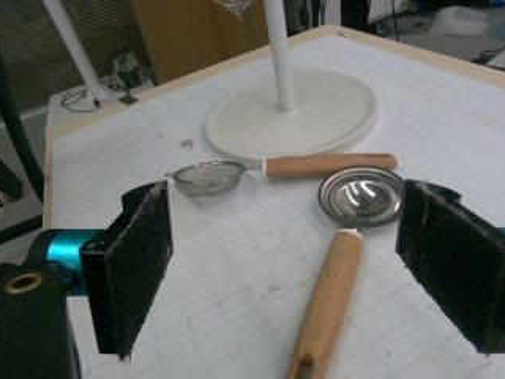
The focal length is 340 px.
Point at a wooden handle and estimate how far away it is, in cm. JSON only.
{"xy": [303, 166], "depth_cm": 31.2}
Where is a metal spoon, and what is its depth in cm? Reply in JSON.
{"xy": [362, 191], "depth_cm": 28.3}
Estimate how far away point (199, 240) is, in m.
0.29
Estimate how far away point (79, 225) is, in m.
0.35
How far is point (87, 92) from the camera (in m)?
2.29
